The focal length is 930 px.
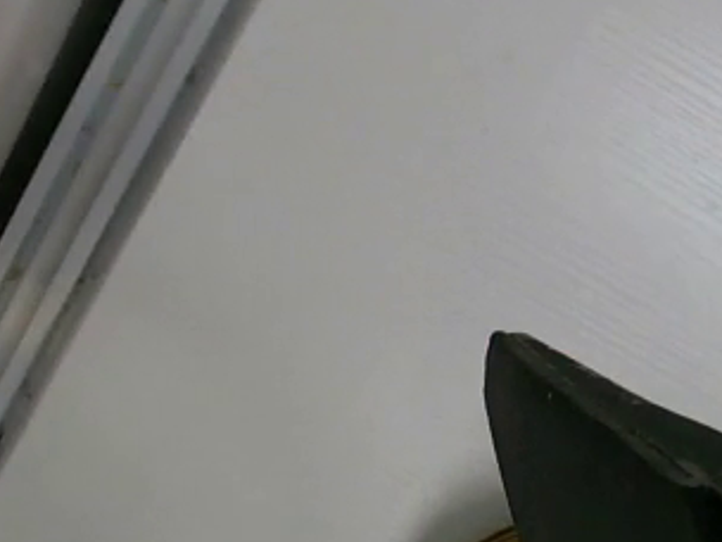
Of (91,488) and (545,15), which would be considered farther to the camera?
(91,488)

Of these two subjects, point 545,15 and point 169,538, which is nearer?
point 545,15

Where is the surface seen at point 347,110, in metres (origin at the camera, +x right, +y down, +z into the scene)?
(-0.006, -0.068, 0.398)

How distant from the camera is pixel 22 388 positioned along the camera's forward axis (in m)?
0.425

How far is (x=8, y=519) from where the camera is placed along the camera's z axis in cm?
43.1

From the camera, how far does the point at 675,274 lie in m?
0.408

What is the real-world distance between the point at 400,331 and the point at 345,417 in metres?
0.046

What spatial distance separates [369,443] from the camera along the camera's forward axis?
422 mm

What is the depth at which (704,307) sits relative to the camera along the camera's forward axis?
410mm

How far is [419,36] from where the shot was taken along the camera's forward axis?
0.392 m

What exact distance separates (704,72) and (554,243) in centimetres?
9.0

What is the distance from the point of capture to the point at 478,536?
429 millimetres

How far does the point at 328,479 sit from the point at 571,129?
185mm

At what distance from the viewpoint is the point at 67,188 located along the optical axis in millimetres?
416

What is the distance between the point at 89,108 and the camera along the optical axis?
41.2 cm

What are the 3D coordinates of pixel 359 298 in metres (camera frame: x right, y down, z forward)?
(-0.001, 0.012, 0.411)

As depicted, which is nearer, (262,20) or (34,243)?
(262,20)

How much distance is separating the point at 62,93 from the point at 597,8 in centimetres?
24.1

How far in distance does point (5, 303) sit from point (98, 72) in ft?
0.384

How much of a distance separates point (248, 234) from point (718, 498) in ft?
1.099

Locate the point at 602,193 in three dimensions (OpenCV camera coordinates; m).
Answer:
(0.099, -0.032, 0.402)
